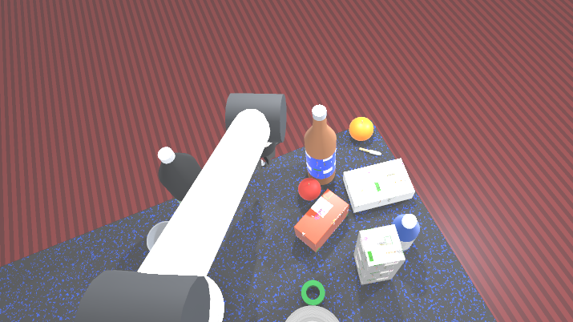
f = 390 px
**Question:** Answer this for the image: the spot at pixel 95,297 closer to the camera than the box at pixel 321,220?
**Answer:** yes

**Question:** Give me the range from the camera to the bottle at pixel 320,147. Use cm. No need to be exact. Reply in plain English.
**Answer:** I'd estimate 89 centimetres.

**Question:** The spot at pixel 398,192 vs the spot at pixel 175,126, which is nearer the lens? Reply in plain English.
**Answer:** It's the spot at pixel 398,192.

**Question:** How much extra distance from the camera does the spot at pixel 1,124 have compared with the spot at pixel 398,169? Use cm. No need to be exact. Reply in plain English.
**Answer:** Approximately 112 centimetres.

**Question:** Estimate the distance from the camera to the spot at pixel 275,162. Use cm. No need to be exact. Reply in plain English.
**Answer:** Around 111 centimetres.

**Question:** camera to the spot at pixel 361,171 distance pls
Use cm. No need to be exact. Reply in plain English.
**Answer:** That's 102 centimetres.

